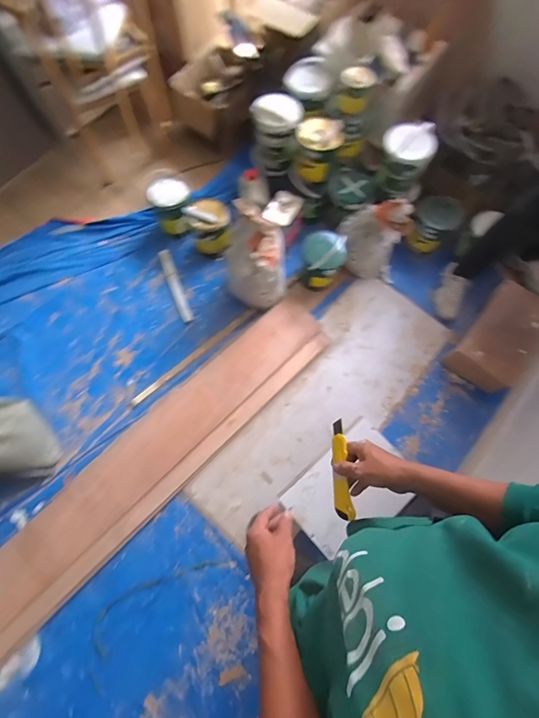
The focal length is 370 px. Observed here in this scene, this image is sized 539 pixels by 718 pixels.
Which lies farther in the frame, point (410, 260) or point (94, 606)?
point (410, 260)

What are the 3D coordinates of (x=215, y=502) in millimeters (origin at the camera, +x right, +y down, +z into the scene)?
(-204, 548, 1394)

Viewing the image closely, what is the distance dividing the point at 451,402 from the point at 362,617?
142.3 centimetres

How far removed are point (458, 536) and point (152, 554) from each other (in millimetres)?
1372

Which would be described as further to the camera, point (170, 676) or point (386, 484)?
point (170, 676)

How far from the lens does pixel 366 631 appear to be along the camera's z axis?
0.893 ft

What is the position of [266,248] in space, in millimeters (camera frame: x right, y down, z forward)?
(-11, -397, 1320)

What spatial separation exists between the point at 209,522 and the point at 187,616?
13.44 inches

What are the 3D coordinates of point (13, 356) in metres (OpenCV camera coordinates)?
(-0.990, -0.010, 1.416)

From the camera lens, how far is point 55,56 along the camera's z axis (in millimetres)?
1379

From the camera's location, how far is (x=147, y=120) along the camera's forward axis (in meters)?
1.681

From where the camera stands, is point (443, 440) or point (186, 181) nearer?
point (443, 440)

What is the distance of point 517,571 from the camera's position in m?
0.233

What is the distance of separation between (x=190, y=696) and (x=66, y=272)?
1.797m

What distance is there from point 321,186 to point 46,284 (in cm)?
135.1

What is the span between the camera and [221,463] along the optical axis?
1502mm

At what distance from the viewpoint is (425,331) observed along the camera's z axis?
1666 millimetres

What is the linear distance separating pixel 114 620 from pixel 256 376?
106.5 cm

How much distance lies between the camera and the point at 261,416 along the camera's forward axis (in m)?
1.619

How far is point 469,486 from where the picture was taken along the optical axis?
48.6cm

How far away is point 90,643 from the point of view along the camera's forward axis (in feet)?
4.242

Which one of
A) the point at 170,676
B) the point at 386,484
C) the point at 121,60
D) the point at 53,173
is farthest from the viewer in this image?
the point at 53,173

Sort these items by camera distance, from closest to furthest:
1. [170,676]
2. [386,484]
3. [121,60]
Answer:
[386,484], [170,676], [121,60]
